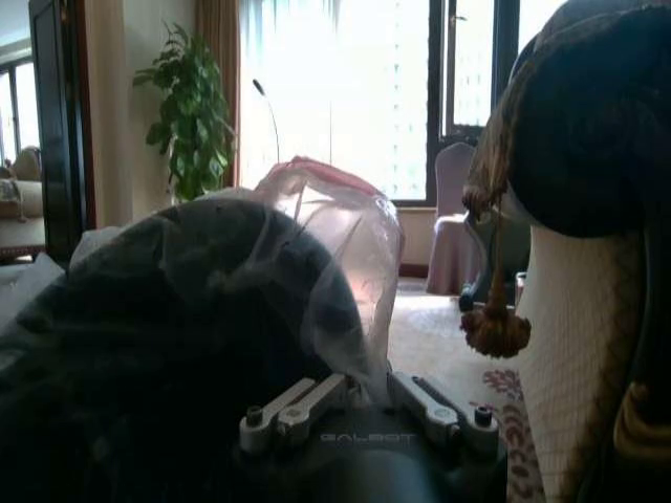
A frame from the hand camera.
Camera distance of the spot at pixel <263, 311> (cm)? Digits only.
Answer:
19.0
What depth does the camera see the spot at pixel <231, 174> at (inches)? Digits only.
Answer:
136.7
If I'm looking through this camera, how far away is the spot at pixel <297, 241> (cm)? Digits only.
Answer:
19.7
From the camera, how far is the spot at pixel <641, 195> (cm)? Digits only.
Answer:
42.7
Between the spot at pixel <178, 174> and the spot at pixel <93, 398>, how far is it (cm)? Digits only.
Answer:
302.9
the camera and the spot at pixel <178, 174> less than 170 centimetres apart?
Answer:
no
